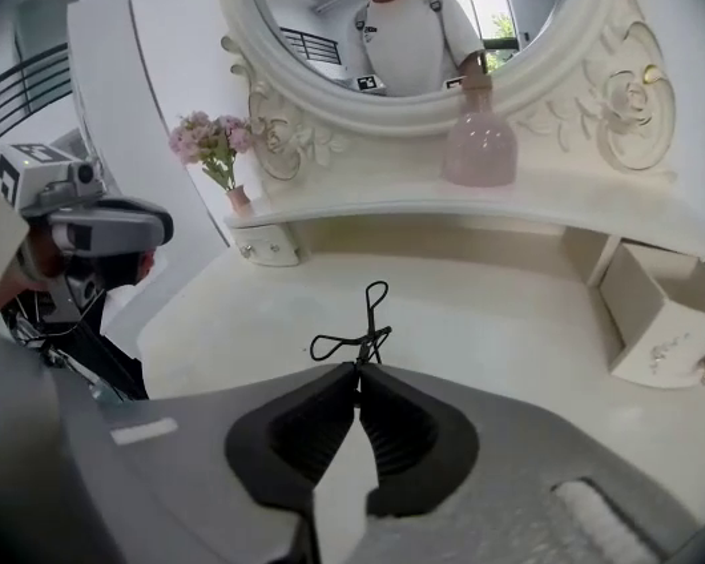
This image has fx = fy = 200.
Guess how far the point at 281,244 is from the lens. Answer in centimeters. Digits only.
29.6
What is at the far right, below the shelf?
An open white drawer
I'd like the distance from the camera to the closed small drawer at 266,248. Answer in centimeters. Digits only.
31.3
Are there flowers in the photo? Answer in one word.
Yes
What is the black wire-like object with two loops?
It looks like an eyelash curler.
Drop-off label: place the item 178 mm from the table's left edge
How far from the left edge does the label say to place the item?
178 mm
Would you say the point at 495,274 lies more than 11 centimetres from where the camera is?
Yes
